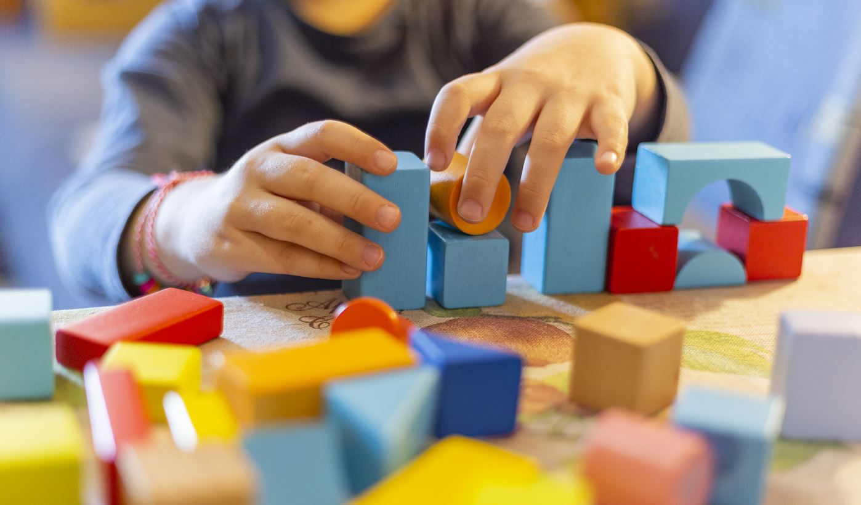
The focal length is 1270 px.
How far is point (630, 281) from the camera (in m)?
0.483
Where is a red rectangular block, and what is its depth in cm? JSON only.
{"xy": [142, 325], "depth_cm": 40.3}
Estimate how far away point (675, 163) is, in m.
0.479
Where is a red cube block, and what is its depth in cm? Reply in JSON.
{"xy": [765, 242], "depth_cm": 49.4}
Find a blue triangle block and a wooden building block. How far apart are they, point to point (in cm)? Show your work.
Blue triangle block: pixel (383, 420), depth ≈ 32.3 cm
Wooden building block: pixel (302, 373), depth ≈ 33.9 cm
Difference in the image plane ≈ 2.5 cm
Depth difference = 33.9 − 32.3 = 1.6 cm
Straight-line distance = √(difference in the image plane² + depth difference²) = √(2.5² + 1.6²) = 3.0 cm
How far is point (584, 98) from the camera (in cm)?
49.0
